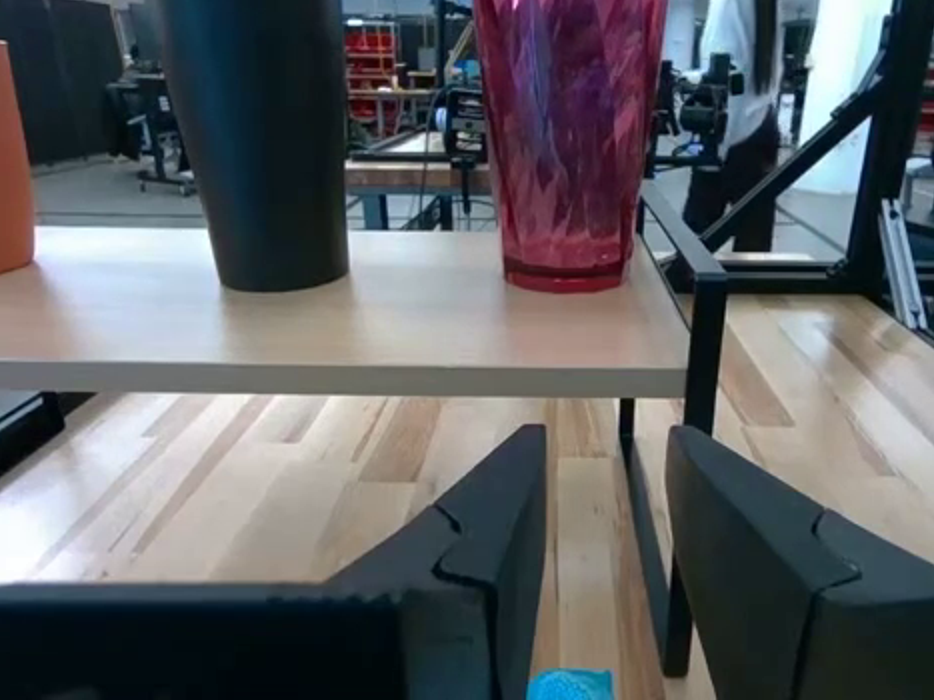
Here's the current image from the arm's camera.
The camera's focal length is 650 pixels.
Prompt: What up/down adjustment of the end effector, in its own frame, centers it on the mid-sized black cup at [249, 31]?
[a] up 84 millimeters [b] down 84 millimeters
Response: a

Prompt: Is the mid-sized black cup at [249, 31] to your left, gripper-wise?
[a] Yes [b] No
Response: a

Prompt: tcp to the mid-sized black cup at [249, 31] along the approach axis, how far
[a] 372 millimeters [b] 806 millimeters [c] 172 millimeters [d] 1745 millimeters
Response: c

